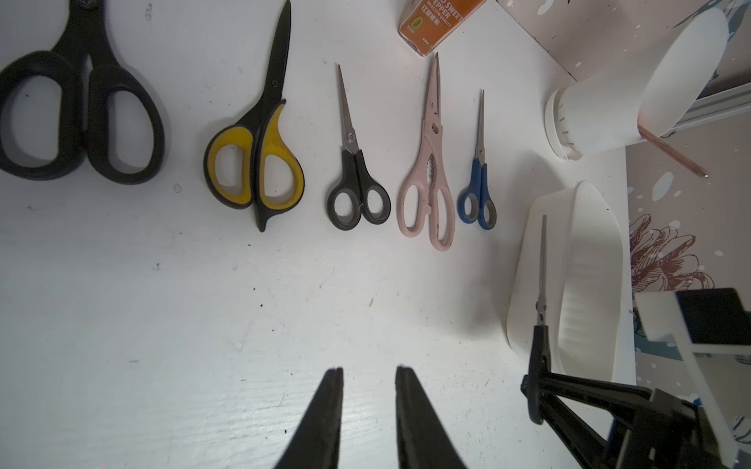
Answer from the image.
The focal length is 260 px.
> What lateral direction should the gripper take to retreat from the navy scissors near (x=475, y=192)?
left
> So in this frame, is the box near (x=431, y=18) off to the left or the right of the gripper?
right
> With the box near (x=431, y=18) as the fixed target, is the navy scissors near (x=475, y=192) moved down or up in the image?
up
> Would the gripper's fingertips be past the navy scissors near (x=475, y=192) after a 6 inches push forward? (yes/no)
no
